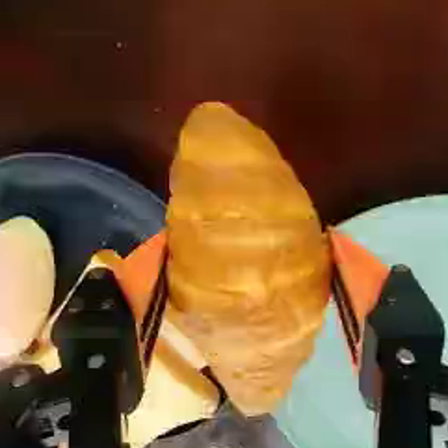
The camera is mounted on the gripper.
If this photo were placed immediately to the right of another photo, would the round dark plate at (x=90, y=207) be closer to the join than to this photo's outer edge? -> Yes
If the gripper is at the image centre, which way, left or right, must it move in the image to get away from the round dark plate at (x=90, y=207)? -> Right
